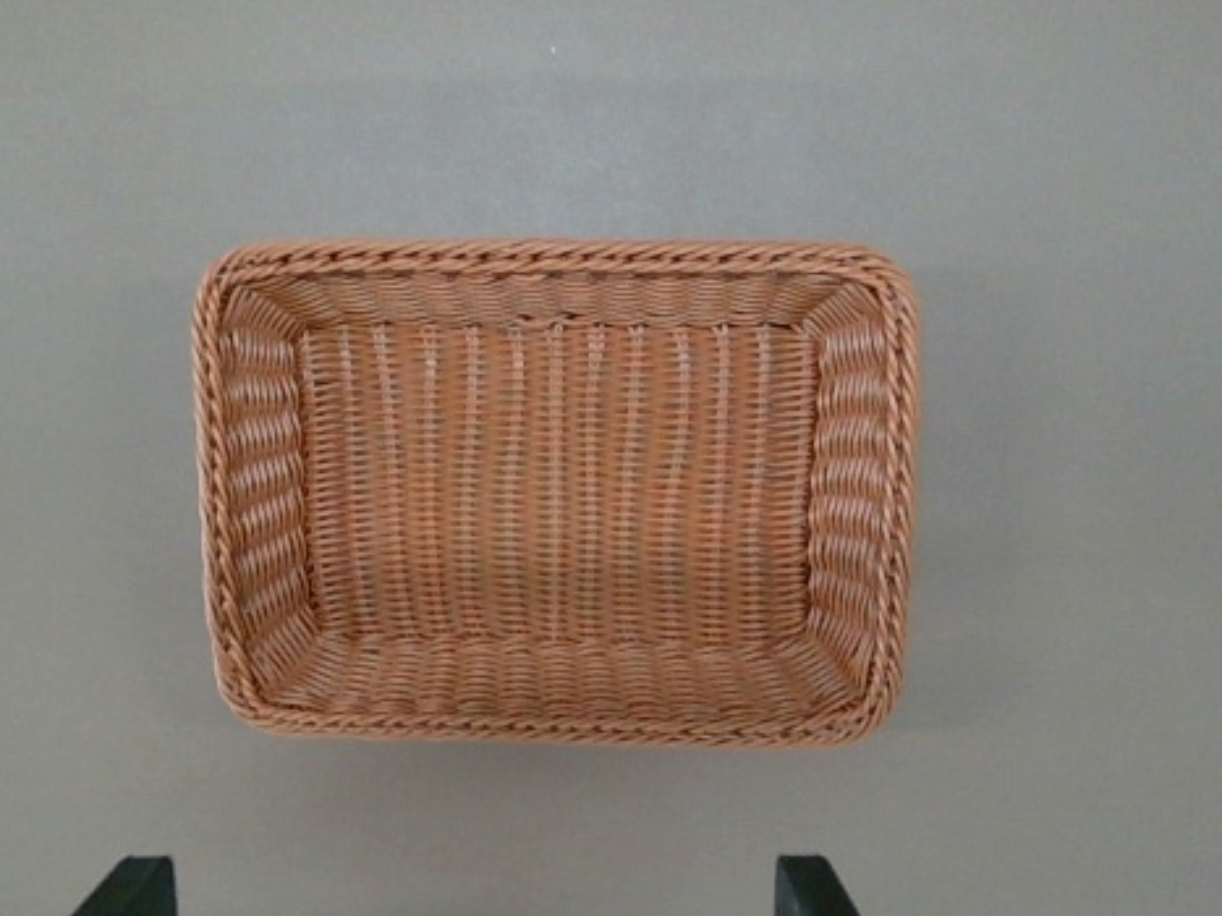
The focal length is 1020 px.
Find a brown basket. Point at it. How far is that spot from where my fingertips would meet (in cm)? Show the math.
Where the fingertips would meet: pixel (478, 879), depth ≈ 16.4 cm
Brown basket: pixel (561, 490), depth ≈ 55.0 cm
Ahead = object depth - fingertip depth = 55.0 - 16.4 = 38.6 cm
Right of the fingertips ≈ 2.1 cm
Down from the fingertips ≈ -6.5 cm
Distance = √(ahead² + right² + down²) = √(38.6² + 2.1² + (-6.5)²) = 39.2 cm
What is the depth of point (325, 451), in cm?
55.1
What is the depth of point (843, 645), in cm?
52.8
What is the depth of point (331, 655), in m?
0.564
